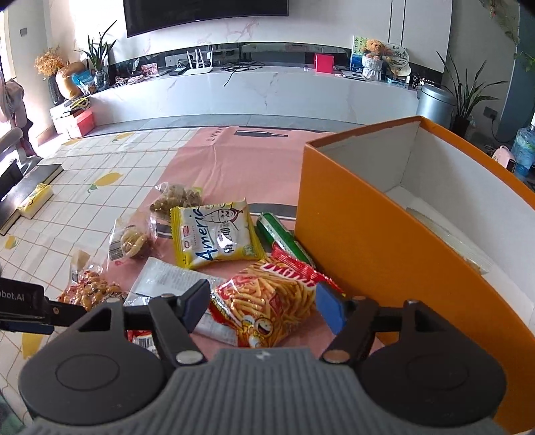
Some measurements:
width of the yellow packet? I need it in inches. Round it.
2 inches

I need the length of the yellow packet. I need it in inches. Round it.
3 inches

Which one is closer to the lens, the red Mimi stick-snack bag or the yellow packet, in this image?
The red Mimi stick-snack bag

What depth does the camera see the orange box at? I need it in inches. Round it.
6 inches

